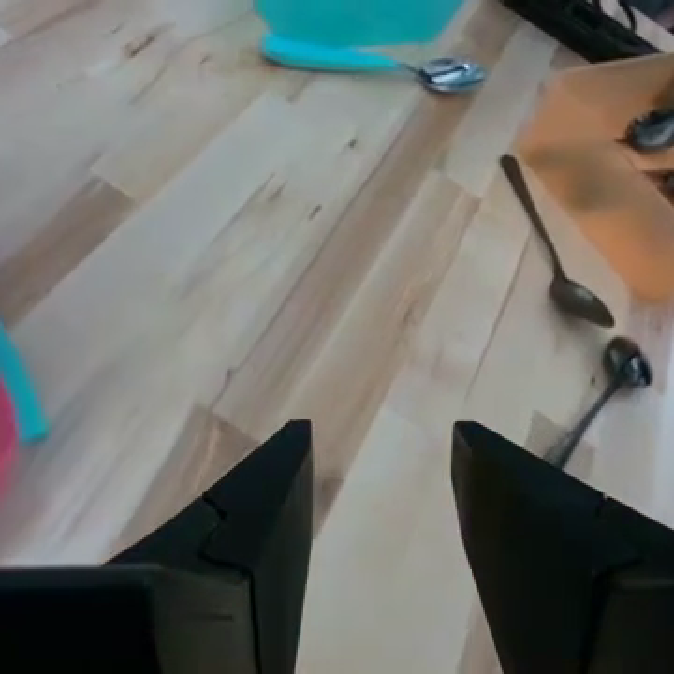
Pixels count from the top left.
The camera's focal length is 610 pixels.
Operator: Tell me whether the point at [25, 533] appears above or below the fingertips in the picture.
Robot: Below
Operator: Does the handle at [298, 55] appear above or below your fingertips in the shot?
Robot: Above
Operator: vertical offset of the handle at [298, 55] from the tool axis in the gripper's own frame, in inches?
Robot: 4.0 in up
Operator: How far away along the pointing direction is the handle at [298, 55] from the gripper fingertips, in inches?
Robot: 15.5 in
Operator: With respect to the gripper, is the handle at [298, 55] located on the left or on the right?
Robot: Left
